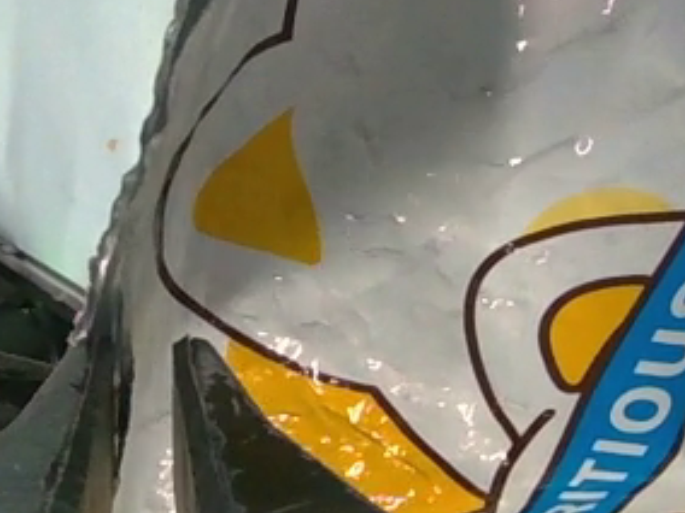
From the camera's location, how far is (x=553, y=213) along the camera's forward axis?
0.487 feet

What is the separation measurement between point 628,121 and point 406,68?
0.031m

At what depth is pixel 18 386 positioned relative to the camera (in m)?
0.143

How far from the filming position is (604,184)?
0.148m

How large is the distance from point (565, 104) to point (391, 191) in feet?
0.080

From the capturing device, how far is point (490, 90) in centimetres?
13.7

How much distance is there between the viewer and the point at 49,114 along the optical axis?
0.534 m

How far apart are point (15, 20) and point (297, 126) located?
44.8 cm

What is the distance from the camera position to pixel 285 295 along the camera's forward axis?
14.8 centimetres

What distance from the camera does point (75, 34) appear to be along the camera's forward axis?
51.0cm

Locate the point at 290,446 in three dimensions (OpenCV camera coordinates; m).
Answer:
(-0.005, 0.018, 0.102)

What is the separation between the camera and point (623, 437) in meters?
0.167

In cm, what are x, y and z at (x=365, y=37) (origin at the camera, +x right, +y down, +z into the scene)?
(0.2, -2.7, 13.1)

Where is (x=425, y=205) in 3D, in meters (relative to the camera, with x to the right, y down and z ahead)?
(0.010, -0.007, 0.145)

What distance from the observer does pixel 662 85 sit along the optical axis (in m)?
0.142

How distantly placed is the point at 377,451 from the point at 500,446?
0.74 inches
